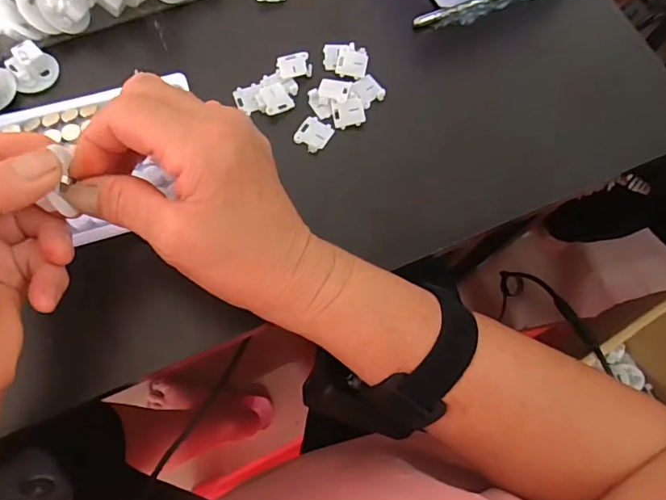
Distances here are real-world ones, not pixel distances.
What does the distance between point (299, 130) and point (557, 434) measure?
227 mm

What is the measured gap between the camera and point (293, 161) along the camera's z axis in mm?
309

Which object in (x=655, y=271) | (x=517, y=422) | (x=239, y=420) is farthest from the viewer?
(x=655, y=271)

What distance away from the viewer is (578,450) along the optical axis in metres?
0.244

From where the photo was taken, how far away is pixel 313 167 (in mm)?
309

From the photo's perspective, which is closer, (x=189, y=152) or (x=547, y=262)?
(x=189, y=152)

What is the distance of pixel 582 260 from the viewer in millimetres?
1039

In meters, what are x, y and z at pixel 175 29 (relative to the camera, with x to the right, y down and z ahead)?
(-0.115, -0.159, 0.351)

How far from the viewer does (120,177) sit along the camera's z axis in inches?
8.42

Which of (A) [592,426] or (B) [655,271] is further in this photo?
(B) [655,271]

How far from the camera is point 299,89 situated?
0.324 metres

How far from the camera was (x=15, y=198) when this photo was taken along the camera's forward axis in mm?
190

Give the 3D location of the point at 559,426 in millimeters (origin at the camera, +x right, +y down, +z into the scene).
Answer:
(113, 89, 246)

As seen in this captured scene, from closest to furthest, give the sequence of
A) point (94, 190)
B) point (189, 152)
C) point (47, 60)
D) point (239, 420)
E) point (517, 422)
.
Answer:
point (189, 152) → point (94, 190) → point (517, 422) → point (47, 60) → point (239, 420)

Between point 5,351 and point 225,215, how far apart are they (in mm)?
113

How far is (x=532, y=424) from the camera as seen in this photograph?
245 mm

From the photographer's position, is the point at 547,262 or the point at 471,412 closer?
the point at 471,412

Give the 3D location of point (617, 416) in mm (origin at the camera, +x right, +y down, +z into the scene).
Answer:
(146, 86, 254)

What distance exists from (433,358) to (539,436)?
0.066 meters

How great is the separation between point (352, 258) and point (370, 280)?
0.016 meters

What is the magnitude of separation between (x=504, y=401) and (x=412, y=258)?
0.305 feet

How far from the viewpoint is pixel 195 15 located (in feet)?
1.156

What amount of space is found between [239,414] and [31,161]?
0.748m
